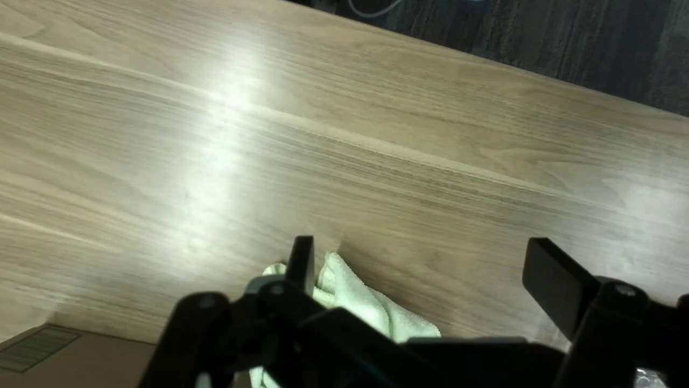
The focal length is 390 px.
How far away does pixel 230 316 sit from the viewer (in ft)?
0.353

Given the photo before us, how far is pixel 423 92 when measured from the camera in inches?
15.58

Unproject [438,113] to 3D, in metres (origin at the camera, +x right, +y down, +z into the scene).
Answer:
(0.093, -0.083, 0.396)

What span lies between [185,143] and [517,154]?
33.4cm

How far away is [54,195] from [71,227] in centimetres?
3.6

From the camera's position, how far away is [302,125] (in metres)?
0.397

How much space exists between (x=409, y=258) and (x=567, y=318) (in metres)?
0.271

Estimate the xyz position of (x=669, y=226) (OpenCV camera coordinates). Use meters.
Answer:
(0.331, 0.030, 0.403)

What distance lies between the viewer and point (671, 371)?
0.370 feet

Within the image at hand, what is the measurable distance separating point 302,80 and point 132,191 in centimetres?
20.4

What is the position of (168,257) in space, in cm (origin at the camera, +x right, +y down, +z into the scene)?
(-18.0, 6.2, 40.1)

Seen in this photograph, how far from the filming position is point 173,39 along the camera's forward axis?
0.392 meters

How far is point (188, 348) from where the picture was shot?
0.089 metres

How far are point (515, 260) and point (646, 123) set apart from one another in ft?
0.622

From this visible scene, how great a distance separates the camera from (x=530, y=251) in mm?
157

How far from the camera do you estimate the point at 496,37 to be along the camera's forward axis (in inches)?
42.88

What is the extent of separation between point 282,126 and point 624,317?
34.2 cm

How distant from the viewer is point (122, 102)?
0.395 metres
